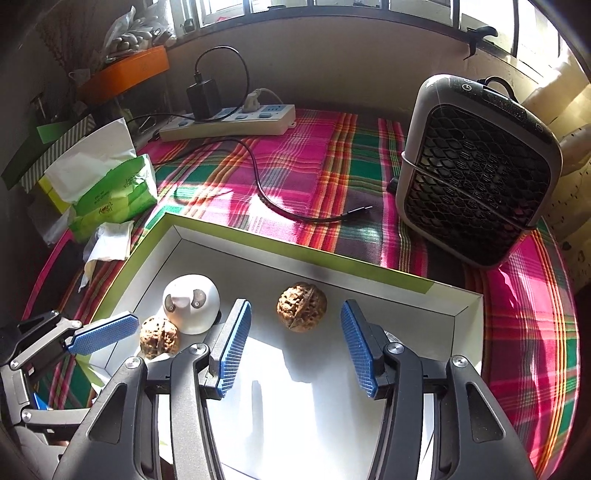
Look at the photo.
the white round panda-face toy seen at (191, 303) / the power strip seen at (229, 126) distance = 11 inches
the green tissue pack seen at (111, 199) / the spot at (122, 280) distance = 5 inches
the grey mini fan seen at (476, 170) / the spot at (410, 340) distance = 5 inches
the spot at (242, 181) / the spot at (237, 361) distance = 8 inches
the spot at (478, 167) / the spot at (277, 405) distance = 7 inches
